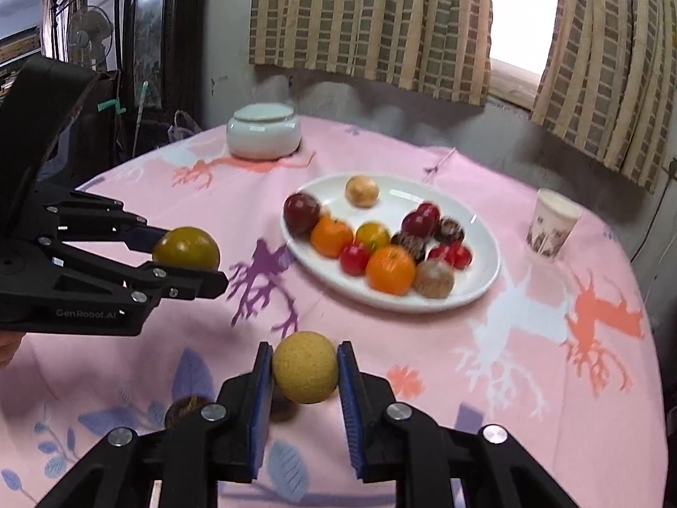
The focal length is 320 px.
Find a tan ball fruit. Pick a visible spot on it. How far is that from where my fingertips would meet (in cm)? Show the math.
Where the fingertips would meet: at (309, 359), depth ≈ 12.9 cm
Tan ball fruit: at (305, 367), depth ≈ 10.5 cm
Ahead = object depth - fingertip depth = 10.5 - 12.9 = -2.4 cm
Right of the fingertips ≈ -0.2 cm
Down from the fingertips ≈ -0.4 cm
Total distance = √(ahead² + right² + down²) = √((-2.4)² + (-0.2)² + (-0.4)²) = 2.4 cm
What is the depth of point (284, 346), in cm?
11.4
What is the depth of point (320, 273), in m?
0.278
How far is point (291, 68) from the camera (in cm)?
110.7
